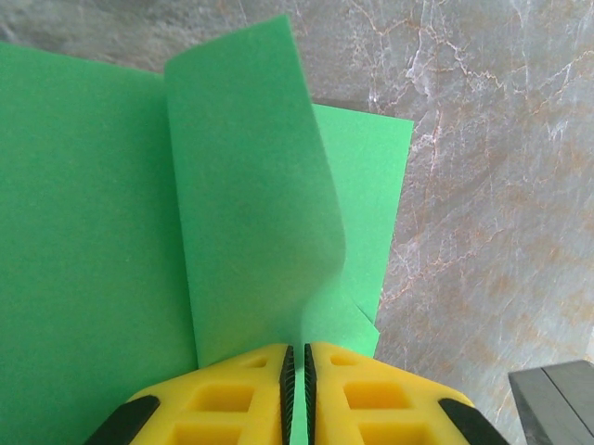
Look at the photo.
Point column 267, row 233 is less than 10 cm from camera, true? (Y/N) Y.
